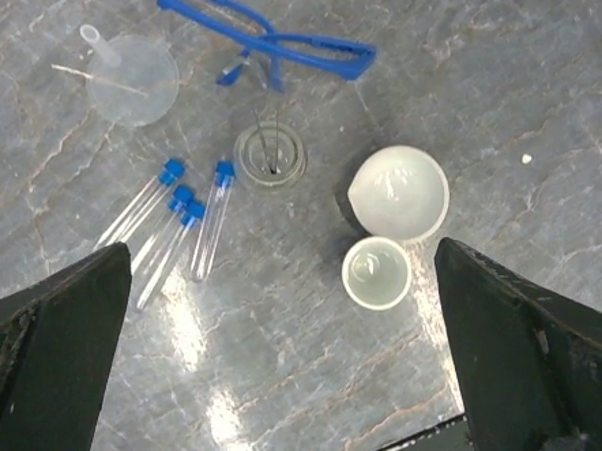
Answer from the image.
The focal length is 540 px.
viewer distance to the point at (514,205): 0.386 m
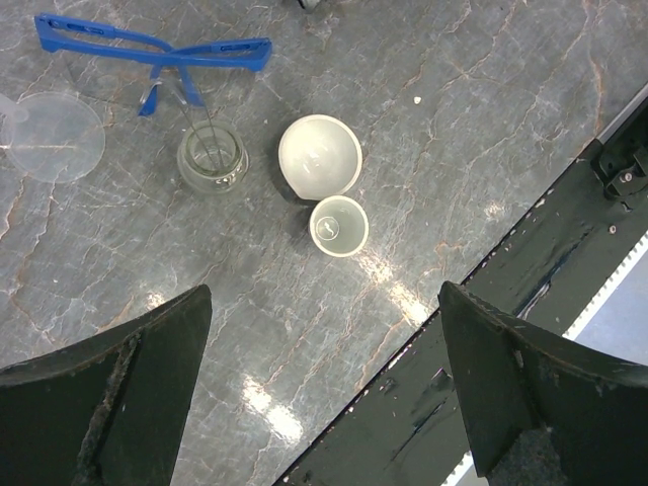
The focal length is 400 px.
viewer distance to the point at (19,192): 0.272 m
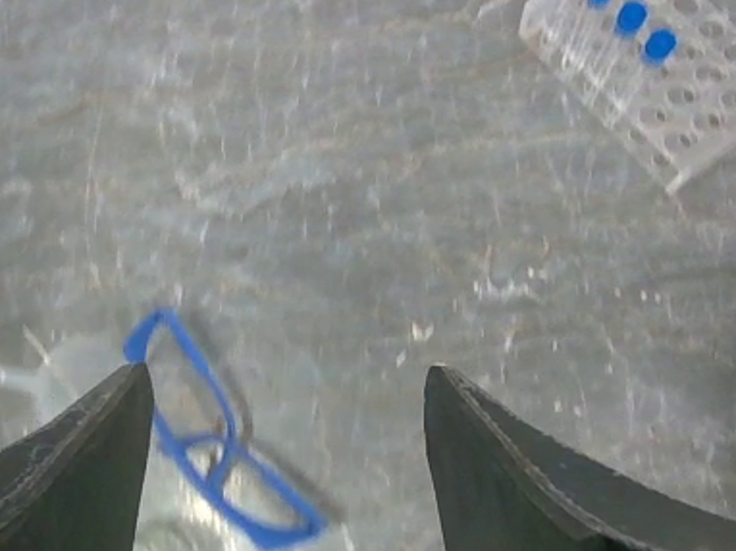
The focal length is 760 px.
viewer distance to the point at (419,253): 0.441 m
